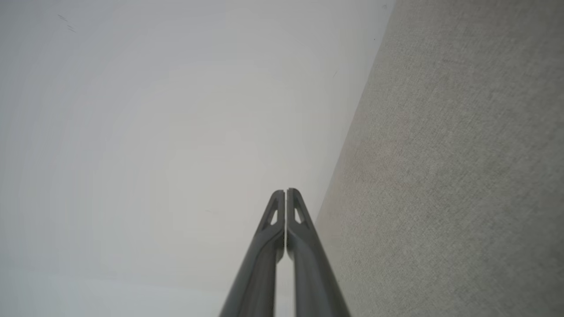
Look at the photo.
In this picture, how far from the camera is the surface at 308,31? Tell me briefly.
The depth at the surface at 308,31 is 18.7 inches.
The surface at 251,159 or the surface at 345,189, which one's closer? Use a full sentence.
Looking at the surface at 345,189 and the surface at 251,159, what sits nearer the lens is the surface at 345,189.
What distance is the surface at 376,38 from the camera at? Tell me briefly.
The surface at 376,38 is at a depth of 19.7 inches.
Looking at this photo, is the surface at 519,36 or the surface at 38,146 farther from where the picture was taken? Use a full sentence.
Seen from the camera, of the surface at 519,36 and the surface at 38,146 the further one is the surface at 38,146.
